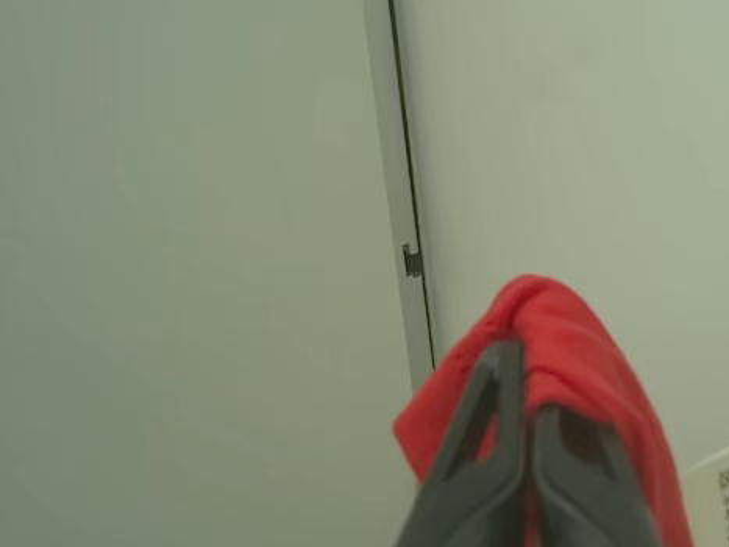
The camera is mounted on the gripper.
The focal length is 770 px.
camera-to-spot at (675, 19) distance: 540 mm
camera-to-spot at (150, 297) distance: 744 mm
camera-to-spot at (707, 375) distance: 563 mm
camera-to-spot at (275, 308) distance: 794 mm
camera-to-spot at (175, 402) distance: 756 mm
camera-to-spot at (380, 244) distance: 840 mm
the spot at (272, 327) distance to camera: 795 mm
